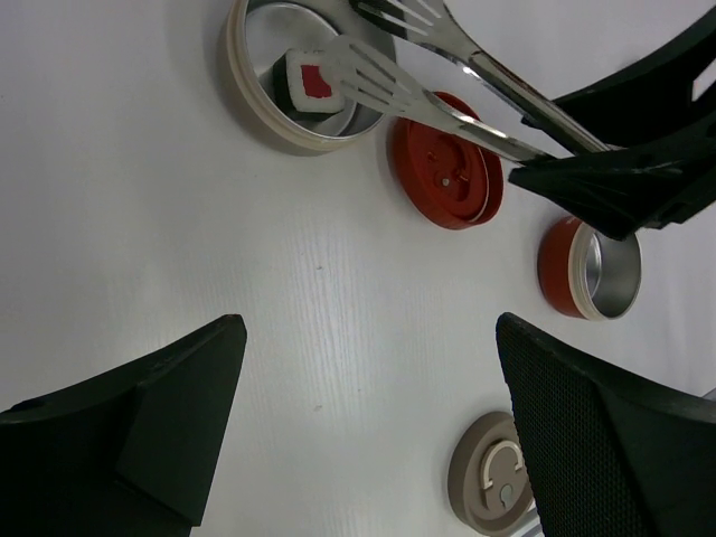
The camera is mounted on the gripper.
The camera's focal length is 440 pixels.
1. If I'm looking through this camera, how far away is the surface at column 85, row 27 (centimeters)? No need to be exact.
~25 cm.
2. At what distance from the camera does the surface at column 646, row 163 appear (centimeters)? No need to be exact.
~22 cm.
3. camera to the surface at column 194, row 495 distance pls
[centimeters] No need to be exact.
~11 cm.
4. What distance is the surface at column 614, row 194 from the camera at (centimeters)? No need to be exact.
~25 cm.
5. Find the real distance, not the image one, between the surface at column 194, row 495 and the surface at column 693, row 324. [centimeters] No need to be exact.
~79 cm.
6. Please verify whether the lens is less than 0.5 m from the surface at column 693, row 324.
Nope.
